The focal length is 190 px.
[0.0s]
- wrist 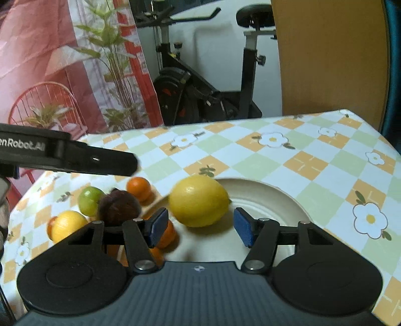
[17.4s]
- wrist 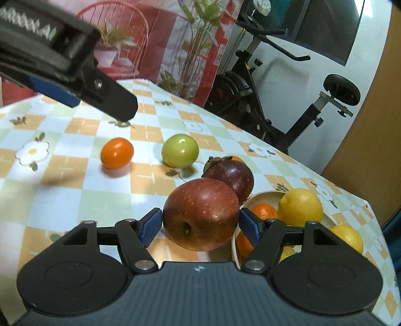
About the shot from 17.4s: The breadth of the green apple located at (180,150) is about 4.9 centimeters.
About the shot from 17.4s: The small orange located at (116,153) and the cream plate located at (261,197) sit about 17.8 centimeters from each other.
